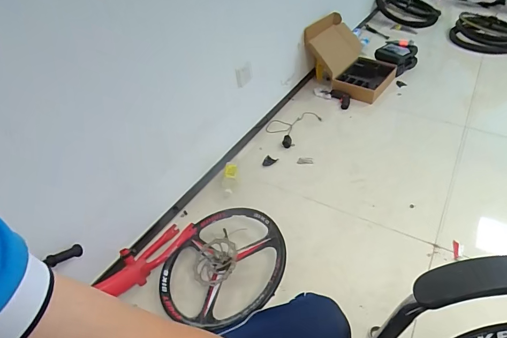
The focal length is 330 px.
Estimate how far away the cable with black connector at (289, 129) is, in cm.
172.7
